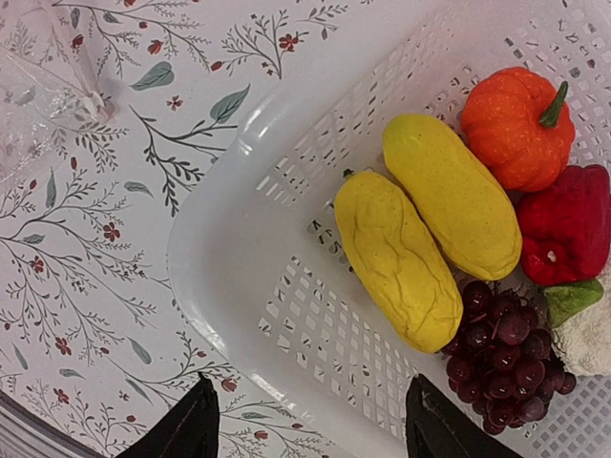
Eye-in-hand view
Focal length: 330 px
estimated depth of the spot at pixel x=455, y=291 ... 0.168 m
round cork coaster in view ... NO
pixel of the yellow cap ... not visible
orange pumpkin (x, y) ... x=516, y=123
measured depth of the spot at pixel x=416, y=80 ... 0.200 m
